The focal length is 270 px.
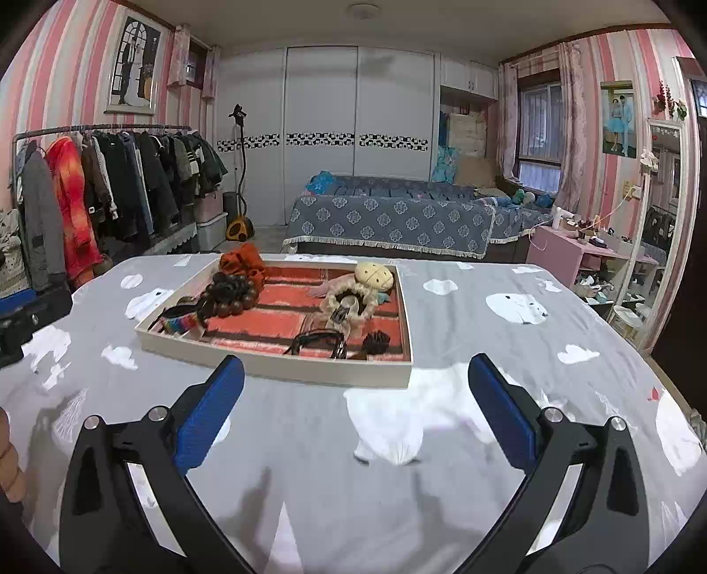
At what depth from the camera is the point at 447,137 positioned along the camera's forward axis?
3.262 metres

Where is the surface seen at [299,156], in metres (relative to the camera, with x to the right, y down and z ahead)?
(-0.702, -1.625, 3.278)

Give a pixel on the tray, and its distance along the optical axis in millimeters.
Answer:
(274, 369), 255 millimeters

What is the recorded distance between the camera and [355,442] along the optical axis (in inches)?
7.78

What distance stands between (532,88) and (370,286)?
150.63 inches

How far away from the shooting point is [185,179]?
1.833 m

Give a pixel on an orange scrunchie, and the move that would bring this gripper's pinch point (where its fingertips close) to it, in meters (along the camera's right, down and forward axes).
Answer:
(243, 261), offset (-0.185, -0.070, 0.304)

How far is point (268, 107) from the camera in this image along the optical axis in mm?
2945

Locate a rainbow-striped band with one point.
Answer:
(181, 324)

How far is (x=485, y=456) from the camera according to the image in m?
0.171

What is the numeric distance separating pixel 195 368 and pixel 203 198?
272.1cm

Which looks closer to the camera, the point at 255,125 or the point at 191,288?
the point at 191,288

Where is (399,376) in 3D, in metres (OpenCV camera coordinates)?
(0.044, 0.091, 0.246)

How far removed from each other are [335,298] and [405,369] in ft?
0.462

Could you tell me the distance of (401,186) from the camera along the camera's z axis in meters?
3.198

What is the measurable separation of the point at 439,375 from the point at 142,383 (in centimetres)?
33.1

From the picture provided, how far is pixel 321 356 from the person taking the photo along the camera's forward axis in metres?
0.295

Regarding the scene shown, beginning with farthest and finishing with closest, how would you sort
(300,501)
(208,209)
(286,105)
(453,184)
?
1. (453,184)
2. (286,105)
3. (208,209)
4. (300,501)

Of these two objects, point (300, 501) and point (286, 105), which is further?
point (286, 105)

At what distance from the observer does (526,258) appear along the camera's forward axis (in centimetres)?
176.2
